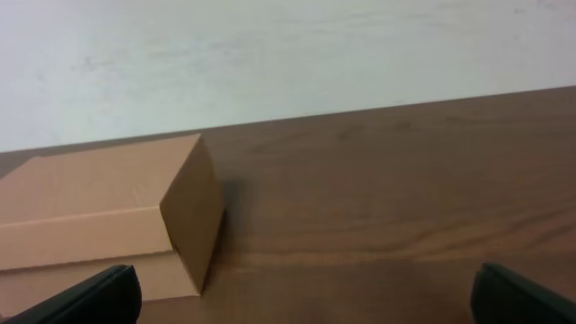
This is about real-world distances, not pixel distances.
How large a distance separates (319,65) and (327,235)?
0.324m

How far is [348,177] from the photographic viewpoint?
43.9 cm

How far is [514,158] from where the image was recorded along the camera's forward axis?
1.338 feet

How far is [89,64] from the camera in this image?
2.043 ft

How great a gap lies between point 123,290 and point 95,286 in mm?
12

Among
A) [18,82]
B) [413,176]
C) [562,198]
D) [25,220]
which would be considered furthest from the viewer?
[18,82]

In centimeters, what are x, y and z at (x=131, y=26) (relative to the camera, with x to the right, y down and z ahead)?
(-25.4, -22.0, 58.0)

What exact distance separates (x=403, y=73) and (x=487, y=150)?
0.655ft

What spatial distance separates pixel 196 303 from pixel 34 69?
1.882 ft

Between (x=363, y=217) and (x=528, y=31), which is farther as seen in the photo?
(x=528, y=31)

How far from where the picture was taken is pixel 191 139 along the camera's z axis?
0.368m

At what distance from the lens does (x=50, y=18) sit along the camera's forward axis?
0.589 m

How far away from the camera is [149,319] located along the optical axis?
1.005 ft

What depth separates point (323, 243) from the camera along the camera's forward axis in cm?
34.6

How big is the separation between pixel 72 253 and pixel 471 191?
1.251 ft

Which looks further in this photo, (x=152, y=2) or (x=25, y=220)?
(x=152, y=2)

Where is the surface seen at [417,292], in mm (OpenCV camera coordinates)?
(105, 105, 279)

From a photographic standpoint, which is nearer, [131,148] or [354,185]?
[131,148]

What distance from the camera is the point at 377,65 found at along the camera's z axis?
56.9 centimetres

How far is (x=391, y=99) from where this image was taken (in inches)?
23.41

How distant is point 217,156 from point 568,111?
523 millimetres

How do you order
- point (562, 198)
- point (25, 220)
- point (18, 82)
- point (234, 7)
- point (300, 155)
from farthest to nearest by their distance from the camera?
point (18, 82) > point (234, 7) > point (300, 155) > point (562, 198) > point (25, 220)

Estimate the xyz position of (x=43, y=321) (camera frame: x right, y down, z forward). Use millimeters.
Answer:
(-45, 29, 66)
